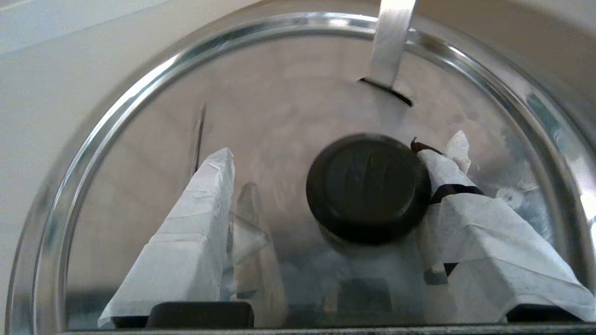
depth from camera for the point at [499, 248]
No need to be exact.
Estimated at 8 cm.
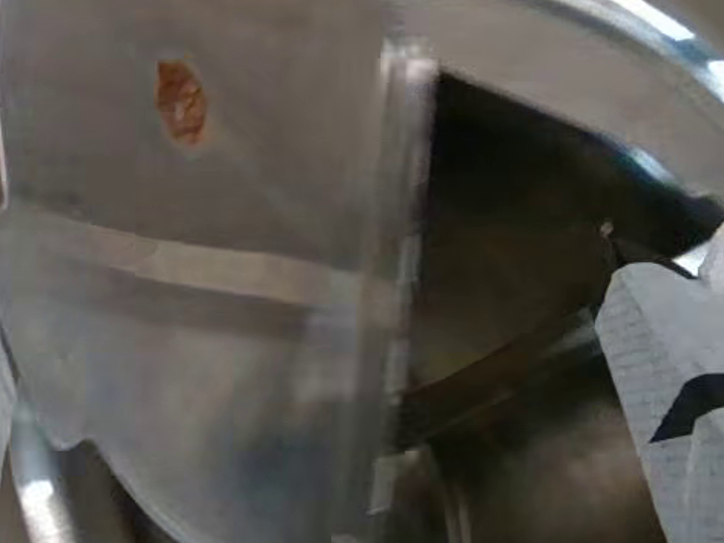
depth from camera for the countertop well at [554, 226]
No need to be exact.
Estimated at 25 cm.
